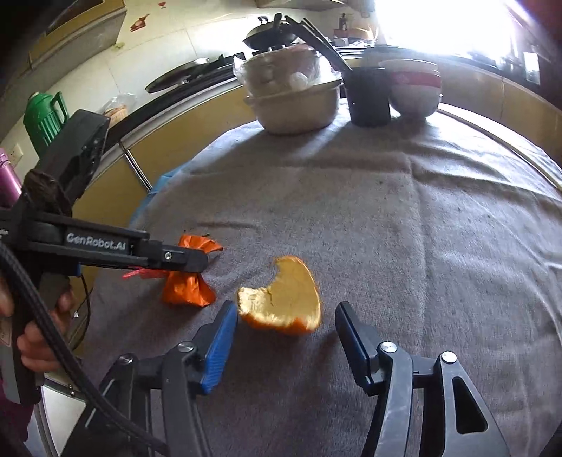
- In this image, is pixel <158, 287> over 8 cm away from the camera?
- Yes.
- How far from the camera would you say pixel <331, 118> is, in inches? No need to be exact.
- About 13 in.
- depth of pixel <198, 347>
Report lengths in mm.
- About 76 mm.
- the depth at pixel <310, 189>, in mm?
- About 219 mm.
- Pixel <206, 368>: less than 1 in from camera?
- No.
